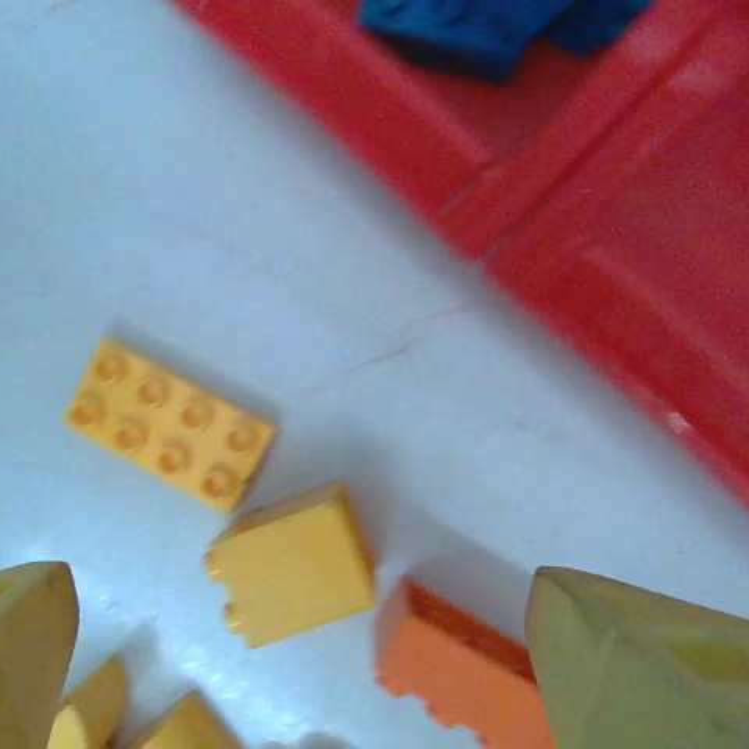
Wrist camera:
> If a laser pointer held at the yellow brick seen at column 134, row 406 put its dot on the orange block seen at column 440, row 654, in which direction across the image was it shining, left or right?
right
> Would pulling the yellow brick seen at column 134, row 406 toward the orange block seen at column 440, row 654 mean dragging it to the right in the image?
yes
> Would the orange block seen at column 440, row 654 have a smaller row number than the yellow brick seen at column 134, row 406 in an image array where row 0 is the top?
no
